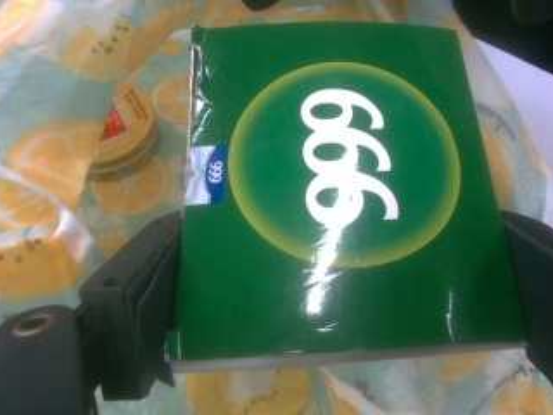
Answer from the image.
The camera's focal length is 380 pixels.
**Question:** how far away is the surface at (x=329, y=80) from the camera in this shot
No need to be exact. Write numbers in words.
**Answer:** nine centimetres

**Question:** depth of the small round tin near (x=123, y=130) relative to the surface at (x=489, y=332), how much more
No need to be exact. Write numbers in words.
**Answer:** eighteen centimetres

